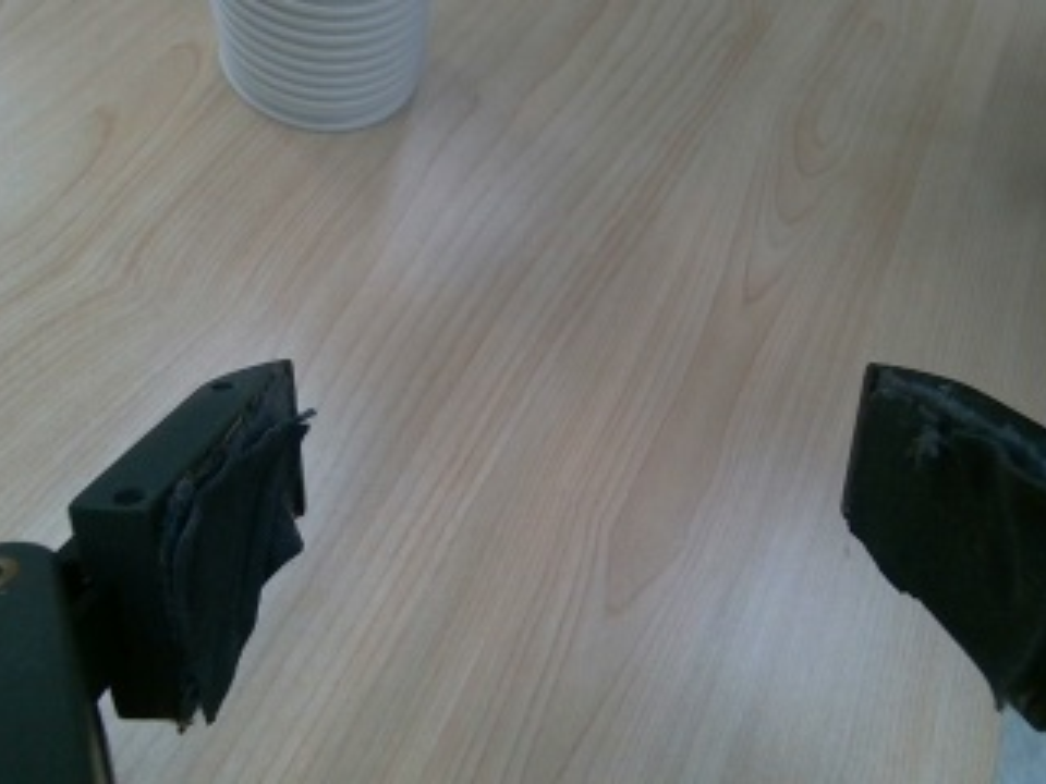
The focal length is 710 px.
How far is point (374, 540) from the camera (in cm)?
20.0
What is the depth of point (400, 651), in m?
0.190
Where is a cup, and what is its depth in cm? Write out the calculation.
Location: (321, 57)
Edges: (223, 65), (423, 65)
Apparent size = 423 - 223 = 200 px
Physical size ≈ 6.9 cm
Depth = focal length · physical size / apparent size = 710 · 6.9 / 200 = 24.5 cm
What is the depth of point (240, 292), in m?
0.222
